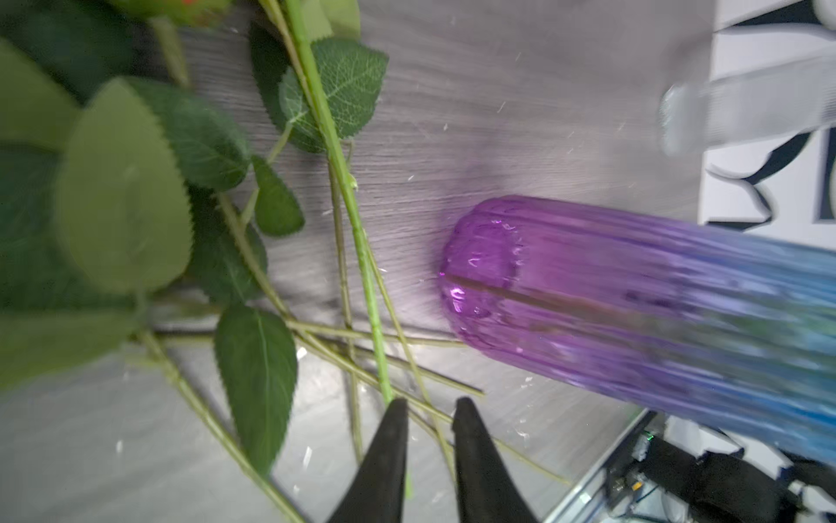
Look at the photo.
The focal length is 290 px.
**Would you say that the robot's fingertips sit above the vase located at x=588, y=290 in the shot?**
No

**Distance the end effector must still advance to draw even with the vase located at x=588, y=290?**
50 mm

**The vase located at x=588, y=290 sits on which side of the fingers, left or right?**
Right

